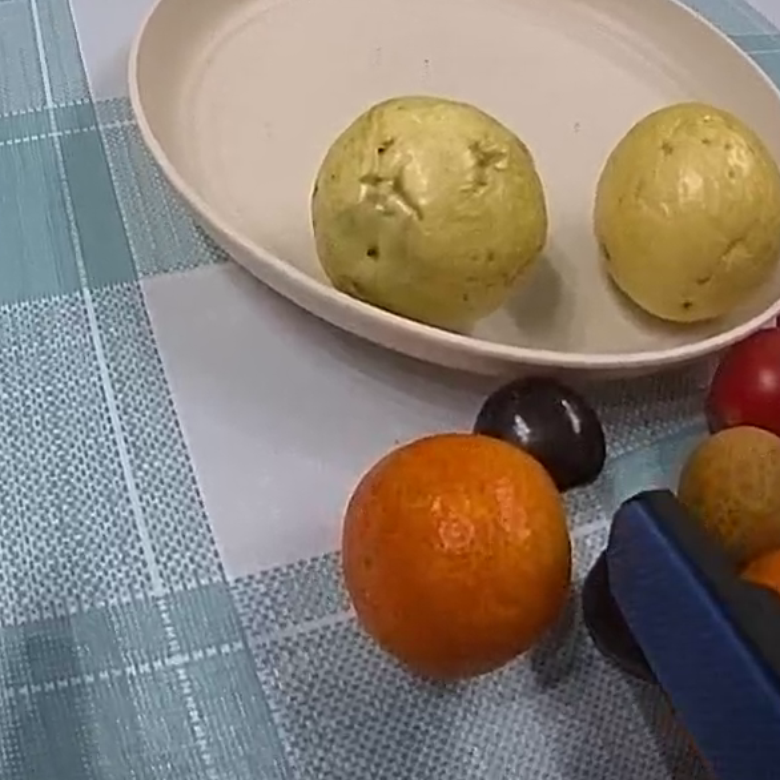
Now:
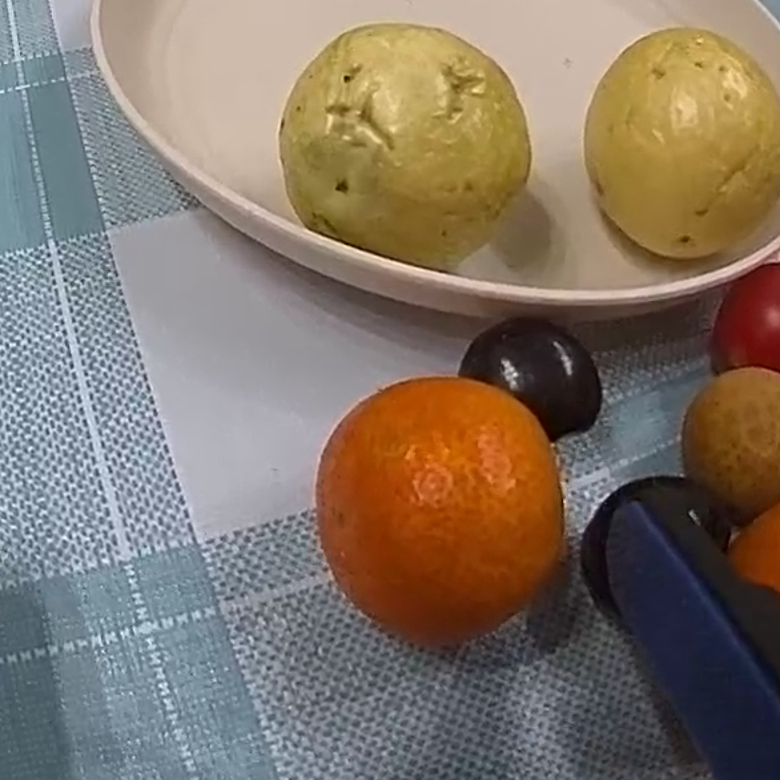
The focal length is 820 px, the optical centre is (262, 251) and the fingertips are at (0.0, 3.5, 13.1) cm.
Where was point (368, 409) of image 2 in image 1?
[393, 462]
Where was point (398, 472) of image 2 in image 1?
[424, 521]
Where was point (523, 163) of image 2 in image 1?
[540, 233]
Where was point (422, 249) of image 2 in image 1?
[443, 312]
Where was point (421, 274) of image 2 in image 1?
[441, 335]
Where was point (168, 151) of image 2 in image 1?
[198, 203]
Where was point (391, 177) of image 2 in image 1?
[420, 246]
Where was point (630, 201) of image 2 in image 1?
[636, 268]
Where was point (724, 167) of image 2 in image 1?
[726, 238]
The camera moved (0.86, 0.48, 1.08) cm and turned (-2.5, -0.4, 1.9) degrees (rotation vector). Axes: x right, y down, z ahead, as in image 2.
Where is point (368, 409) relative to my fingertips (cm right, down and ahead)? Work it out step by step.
Match in image 1: (393, 462)
Lens distortion: too large to triangulate
Depth by eye ≈ 13.6 cm
Right of the camera = (x - centre x) × depth / focal length = (368 - 262) × 13.6 / 820 = 1.8 cm
Down from the camera = (y - centre y) × depth / focal length = (409 - 251) × 13.6 / 820 = 2.6 cm
From the fingertips = (right, down, depth) - fingertips = (1.8, 2.6, 13.6) - (0.0, 3.5, 13.1) = (1.8, -0.9, 0.5) cm
Is that point where the fingertips would close? maybe
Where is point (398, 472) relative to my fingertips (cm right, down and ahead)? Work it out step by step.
Match in image 1: (424, 521)
Lens distortion: too large to triangulate
Depth by eye ≈ 12.3 cm
Right of the camera = (x - centre x) × depth / focal length = (398 - 262) × 12.3 / 820 = 2.0 cm
Down from the camera = (y - centre y) × depth / focal length = (472 - 251) × 12.3 / 820 = 3.3 cm
From the fingertips = (right, down, depth) - fingertips = (2.0, 3.3, 12.3) - (0.0, 3.5, 13.1) = (2.0, -0.2, -0.8) cm
Is that point where the fingertips would close? maybe
